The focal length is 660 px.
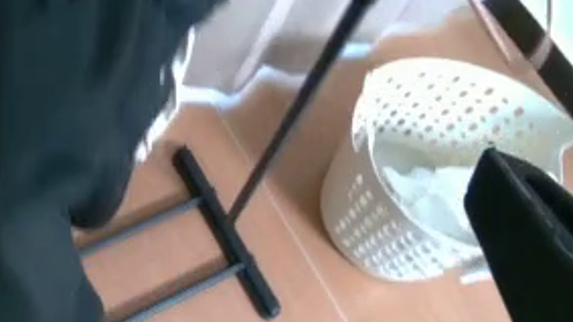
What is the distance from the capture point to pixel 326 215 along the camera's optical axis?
4.591 ft

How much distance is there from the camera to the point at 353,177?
4.019 feet

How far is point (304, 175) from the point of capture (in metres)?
1.53

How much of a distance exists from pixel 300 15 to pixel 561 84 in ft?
2.77

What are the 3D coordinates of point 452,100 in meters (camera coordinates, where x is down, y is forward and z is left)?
(-0.119, 1.393, -0.323)

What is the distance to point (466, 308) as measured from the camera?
4.847ft

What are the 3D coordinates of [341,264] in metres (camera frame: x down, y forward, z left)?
(0.224, 1.444, -0.113)

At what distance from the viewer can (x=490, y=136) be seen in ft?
4.62

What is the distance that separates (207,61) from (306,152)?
34.4 centimetres

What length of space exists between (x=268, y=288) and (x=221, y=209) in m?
0.19

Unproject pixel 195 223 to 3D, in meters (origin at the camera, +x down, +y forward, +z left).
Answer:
(0.133, 1.383, 0.195)

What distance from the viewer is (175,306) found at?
1297 mm

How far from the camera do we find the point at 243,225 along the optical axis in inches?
55.91

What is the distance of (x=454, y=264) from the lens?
1.23m

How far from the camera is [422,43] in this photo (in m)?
1.74
